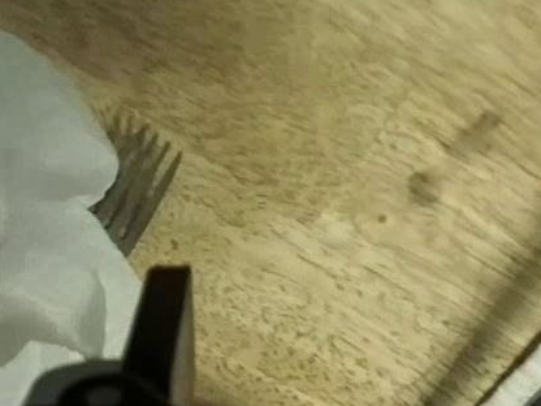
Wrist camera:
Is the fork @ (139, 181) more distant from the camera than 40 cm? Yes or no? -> No.
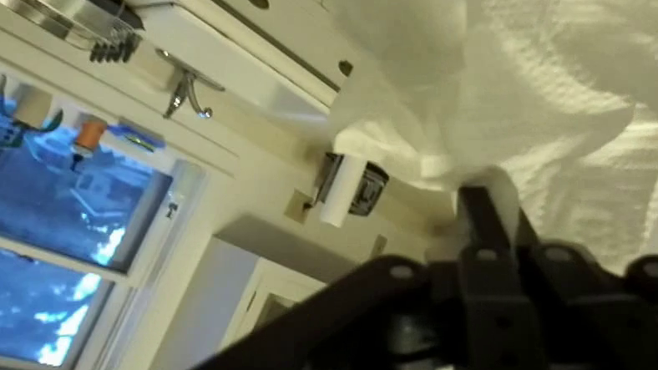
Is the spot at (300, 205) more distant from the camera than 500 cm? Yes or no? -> No.
